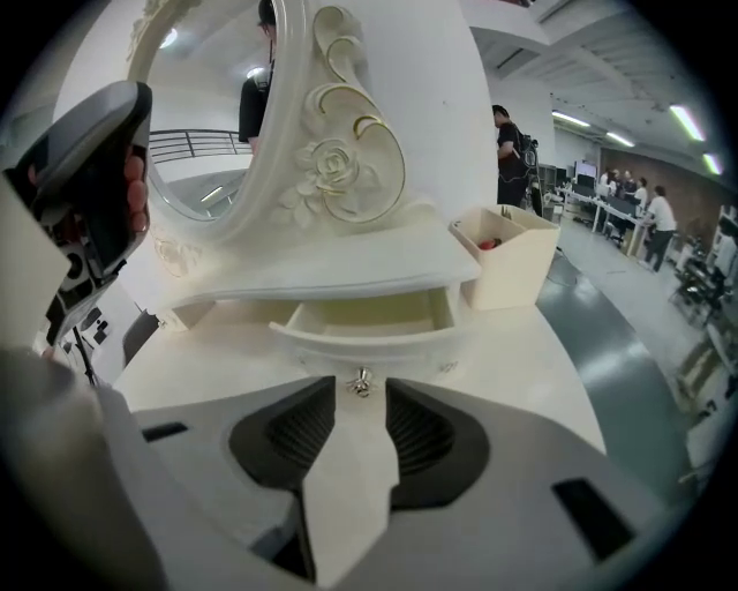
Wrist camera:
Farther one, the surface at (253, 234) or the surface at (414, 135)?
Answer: The farther one is the surface at (253, 234).
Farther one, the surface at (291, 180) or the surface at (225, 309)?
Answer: The farther one is the surface at (225, 309).
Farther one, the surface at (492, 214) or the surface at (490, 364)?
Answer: The farther one is the surface at (492, 214).
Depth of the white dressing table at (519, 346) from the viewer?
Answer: 0.145 m or so.
